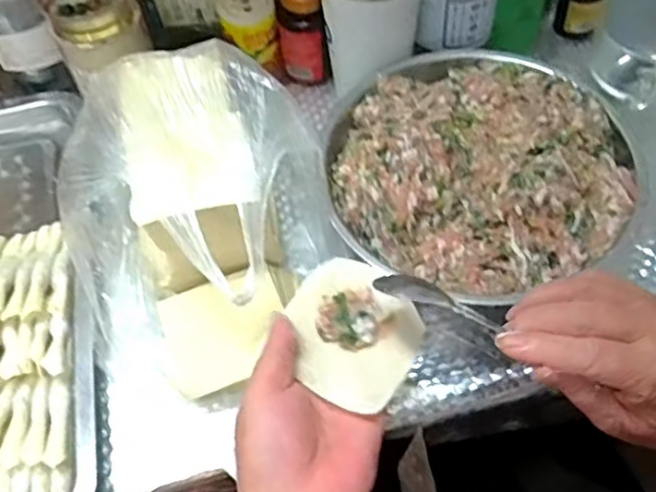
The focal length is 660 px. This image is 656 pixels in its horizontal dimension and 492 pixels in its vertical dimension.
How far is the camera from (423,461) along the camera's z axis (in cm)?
45.4

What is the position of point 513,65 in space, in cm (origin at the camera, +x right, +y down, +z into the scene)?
(14.8, -14.4, 51.5)

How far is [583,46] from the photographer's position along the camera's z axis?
0.619 meters

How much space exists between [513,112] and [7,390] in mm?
406

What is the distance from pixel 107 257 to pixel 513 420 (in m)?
0.318

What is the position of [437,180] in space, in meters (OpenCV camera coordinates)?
(0.077, -0.046, 0.458)

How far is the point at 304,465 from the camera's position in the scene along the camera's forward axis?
32.9 centimetres

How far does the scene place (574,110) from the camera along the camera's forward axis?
47.6 cm

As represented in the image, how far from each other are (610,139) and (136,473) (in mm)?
412

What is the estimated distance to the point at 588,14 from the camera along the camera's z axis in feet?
1.976

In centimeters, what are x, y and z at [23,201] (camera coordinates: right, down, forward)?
(-26.1, -3.8, 58.1)

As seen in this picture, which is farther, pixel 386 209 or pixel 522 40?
pixel 522 40

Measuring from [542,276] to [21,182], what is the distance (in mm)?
448

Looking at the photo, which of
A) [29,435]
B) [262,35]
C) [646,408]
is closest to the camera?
[646,408]

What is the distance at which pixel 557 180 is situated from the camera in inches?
17.80

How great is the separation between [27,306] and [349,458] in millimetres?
273

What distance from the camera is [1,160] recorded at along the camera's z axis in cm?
59.3

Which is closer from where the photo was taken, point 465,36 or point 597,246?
point 597,246

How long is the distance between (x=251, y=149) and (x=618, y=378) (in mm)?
266

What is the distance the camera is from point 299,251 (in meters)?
0.519

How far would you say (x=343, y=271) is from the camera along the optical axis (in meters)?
0.403

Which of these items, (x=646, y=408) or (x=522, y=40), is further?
(x=522, y=40)

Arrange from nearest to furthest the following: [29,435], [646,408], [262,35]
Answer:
[646,408]
[29,435]
[262,35]
